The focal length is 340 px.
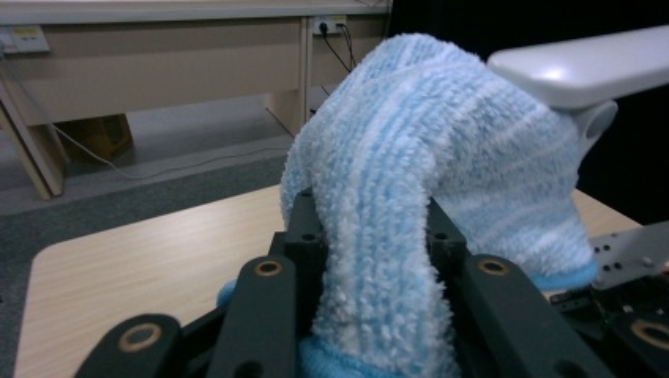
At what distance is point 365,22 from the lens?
1.70 m

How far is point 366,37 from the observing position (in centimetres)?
175.5

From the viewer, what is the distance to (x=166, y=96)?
1469 mm

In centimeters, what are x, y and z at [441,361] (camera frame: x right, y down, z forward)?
(2.1, 3.5, 6.8)

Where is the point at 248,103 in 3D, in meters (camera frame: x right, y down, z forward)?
(-0.598, -0.606, 2.386)

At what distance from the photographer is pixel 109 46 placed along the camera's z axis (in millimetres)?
1263

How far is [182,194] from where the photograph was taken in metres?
1.54

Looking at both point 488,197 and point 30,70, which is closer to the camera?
point 488,197

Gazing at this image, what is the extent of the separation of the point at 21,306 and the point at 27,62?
0.82 metres

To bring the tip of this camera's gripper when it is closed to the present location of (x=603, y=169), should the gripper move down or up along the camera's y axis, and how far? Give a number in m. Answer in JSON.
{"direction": "up", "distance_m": 0.077}

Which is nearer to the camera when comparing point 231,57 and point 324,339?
point 324,339

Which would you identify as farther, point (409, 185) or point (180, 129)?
point (180, 129)

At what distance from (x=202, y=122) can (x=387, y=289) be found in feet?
7.40

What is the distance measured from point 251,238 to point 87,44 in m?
1.24

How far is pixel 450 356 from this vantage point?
0.228 ft

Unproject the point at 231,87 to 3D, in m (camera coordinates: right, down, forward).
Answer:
(-0.479, -0.476, 1.586)

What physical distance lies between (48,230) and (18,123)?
1.355ft

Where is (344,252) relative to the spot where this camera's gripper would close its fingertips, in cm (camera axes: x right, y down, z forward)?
(-0.7, 0.7, -3.7)

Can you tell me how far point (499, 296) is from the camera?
0.06 m

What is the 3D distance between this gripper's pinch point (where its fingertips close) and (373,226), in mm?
36

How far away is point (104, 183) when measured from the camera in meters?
1.56

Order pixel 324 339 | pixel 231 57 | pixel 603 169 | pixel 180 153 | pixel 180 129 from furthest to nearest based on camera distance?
pixel 180 129
pixel 180 153
pixel 231 57
pixel 603 169
pixel 324 339

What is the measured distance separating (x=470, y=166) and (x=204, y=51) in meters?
1.57

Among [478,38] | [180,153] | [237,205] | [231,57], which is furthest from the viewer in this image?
[180,153]

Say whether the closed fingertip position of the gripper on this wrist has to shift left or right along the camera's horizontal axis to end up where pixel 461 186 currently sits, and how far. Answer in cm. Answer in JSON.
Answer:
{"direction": "right", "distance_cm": 2.7}

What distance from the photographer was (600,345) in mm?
62

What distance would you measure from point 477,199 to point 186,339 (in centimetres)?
8.6
